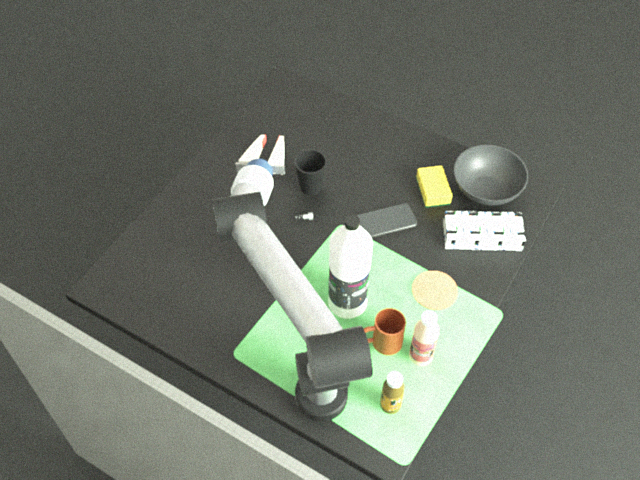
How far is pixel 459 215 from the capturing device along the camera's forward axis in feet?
6.36

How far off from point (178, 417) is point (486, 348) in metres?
1.31

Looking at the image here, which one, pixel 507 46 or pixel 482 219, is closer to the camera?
pixel 482 219

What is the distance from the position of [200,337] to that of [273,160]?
0.44 metres

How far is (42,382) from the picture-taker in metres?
1.82

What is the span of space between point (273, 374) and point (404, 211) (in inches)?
21.06

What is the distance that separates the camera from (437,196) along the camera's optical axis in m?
1.98

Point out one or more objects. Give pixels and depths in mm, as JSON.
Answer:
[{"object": "bottle", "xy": [392, 393], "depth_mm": 1611}, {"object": "sponge", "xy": [433, 186], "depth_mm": 1996}]

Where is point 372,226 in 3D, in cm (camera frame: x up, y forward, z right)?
(3.3, 195.8, 12.8)

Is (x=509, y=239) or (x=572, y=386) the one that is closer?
(x=509, y=239)

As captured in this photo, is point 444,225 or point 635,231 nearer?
point 444,225

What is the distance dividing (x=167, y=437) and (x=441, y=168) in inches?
37.35

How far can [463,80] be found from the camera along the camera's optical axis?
3.16 metres

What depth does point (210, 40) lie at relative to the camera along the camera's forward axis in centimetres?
329.0

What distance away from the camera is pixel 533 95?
3114mm

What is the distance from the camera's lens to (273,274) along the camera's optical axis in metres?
1.40

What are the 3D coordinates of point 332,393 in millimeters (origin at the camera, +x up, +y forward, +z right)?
(-311, 1635, 25)

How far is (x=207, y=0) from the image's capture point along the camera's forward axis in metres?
3.44
